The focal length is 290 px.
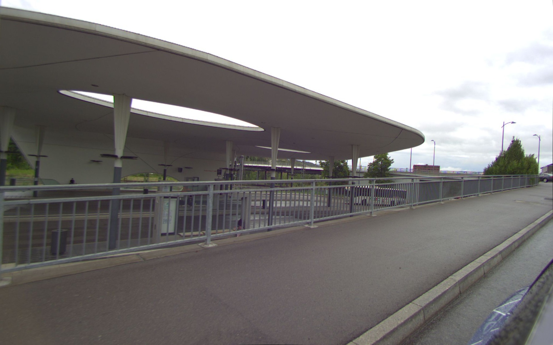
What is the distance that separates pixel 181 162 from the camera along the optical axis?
46543 mm

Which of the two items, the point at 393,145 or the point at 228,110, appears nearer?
the point at 228,110

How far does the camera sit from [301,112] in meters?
15.5

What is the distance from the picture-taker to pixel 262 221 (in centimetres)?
2354

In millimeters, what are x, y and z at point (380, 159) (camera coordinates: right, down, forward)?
(23818, -2032, 63160)

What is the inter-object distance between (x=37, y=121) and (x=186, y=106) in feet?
58.2

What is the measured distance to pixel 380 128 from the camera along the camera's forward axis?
64.1 feet

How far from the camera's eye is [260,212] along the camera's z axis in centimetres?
2841

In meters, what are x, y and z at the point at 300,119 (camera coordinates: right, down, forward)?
(1.60, -2.76, 16.59)

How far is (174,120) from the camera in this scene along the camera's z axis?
22.8 meters

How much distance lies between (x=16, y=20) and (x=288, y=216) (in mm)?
26280

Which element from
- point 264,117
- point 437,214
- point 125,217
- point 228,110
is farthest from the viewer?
point 125,217

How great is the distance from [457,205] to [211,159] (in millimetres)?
43581

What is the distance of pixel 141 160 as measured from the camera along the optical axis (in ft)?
140

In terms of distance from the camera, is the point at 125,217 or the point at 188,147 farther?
the point at 188,147

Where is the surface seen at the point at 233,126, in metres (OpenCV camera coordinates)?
(-3.43, -3.57, 24.84)

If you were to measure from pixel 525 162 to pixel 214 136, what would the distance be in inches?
1064

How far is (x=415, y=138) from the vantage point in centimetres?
2326

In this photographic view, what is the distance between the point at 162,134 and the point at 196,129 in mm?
4876

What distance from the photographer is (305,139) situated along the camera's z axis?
80.0ft

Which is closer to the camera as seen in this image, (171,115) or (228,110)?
(228,110)

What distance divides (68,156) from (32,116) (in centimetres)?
1745

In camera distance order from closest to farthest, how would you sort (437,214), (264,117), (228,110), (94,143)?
(437,214), (228,110), (264,117), (94,143)
